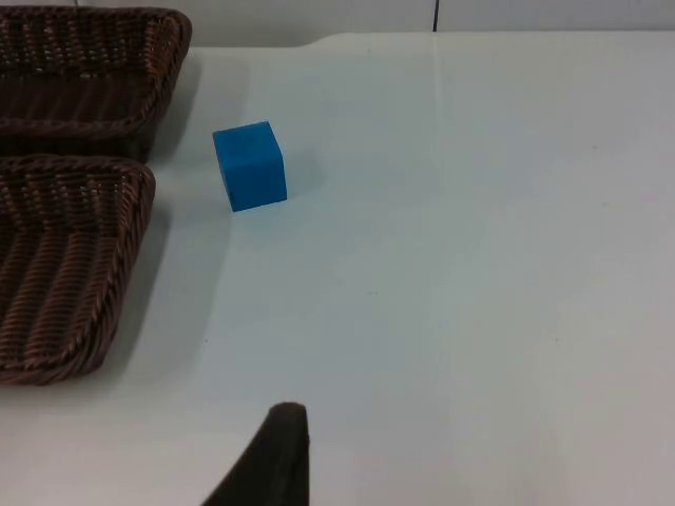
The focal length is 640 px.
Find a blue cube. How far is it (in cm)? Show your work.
Pixel: (250, 166)
Edges: (242, 126), (261, 206)
Size in the image = √((261 - 242)² + (206 - 126)²) = 82 px
Real size ≈ 6.8 cm
Depth = focal length · real size / size in the image = 640 · 6.8 / 82 = 53.1 cm
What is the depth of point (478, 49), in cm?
69.8
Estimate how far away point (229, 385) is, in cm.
43.8
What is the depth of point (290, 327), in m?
0.47
